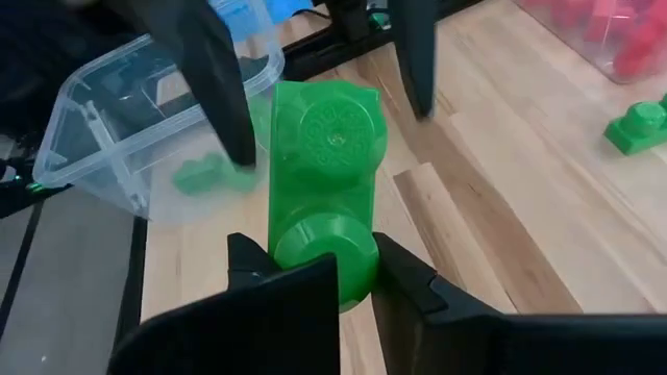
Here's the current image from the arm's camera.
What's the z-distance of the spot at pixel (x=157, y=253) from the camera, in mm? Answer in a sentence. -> From the lens, the spot at pixel (x=157, y=253) is about 414 mm away.
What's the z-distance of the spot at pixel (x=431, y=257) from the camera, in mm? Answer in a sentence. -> From the lens, the spot at pixel (x=431, y=257) is about 313 mm away.
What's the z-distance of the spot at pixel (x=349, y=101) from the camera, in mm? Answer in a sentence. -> From the lens, the spot at pixel (x=349, y=101) is about 82 mm away.
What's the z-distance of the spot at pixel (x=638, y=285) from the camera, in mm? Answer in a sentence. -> From the lens, the spot at pixel (x=638, y=285) is about 255 mm away.
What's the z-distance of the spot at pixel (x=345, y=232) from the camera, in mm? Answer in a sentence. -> From the lens, the spot at pixel (x=345, y=232) is about 84 mm away.
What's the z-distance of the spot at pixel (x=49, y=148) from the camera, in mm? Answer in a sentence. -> From the lens, the spot at pixel (x=49, y=148) is about 322 mm away.
